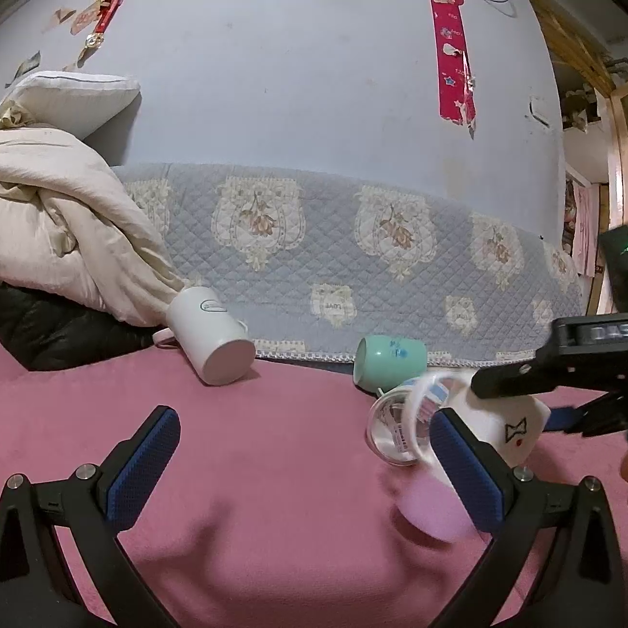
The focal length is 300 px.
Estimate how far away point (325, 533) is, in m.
0.16
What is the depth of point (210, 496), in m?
0.18
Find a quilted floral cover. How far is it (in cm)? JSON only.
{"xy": [318, 260], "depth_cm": 58.4}
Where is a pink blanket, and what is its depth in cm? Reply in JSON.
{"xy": [270, 520], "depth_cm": 16.7}
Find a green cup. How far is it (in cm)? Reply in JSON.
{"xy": [385, 361], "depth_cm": 38.7}
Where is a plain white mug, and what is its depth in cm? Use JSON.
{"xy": [216, 343], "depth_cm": 31.6}
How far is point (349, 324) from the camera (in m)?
0.56
